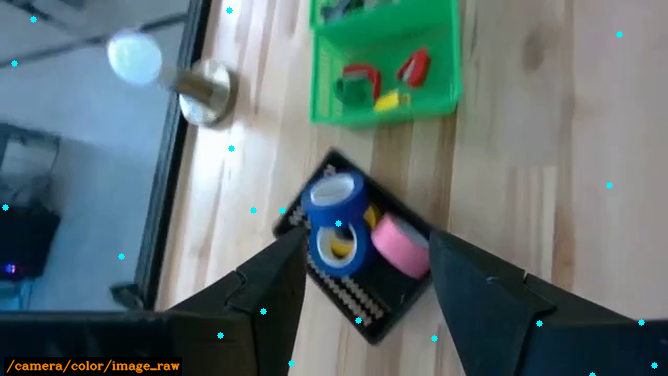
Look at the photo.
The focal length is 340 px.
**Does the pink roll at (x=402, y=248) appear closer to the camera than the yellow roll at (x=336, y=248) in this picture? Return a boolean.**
True

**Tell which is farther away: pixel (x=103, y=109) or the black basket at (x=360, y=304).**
Pixel (x=103, y=109), by depth.

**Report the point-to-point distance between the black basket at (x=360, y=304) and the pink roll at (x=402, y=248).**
It's about 10.2 cm.

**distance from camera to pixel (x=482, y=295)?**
Estimated at 7.3 cm.

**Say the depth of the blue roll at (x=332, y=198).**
32.2 cm, roughly.

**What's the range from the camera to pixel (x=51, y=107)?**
About 277.1 cm from the camera.

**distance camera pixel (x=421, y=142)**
Depth: 35.8 cm.

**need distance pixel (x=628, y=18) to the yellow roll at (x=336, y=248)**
About 33.1 cm, straight-line.

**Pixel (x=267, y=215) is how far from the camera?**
Approximately 43.7 cm.

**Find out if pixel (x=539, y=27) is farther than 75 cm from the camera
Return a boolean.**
False

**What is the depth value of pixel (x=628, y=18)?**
Close to 28.9 cm.

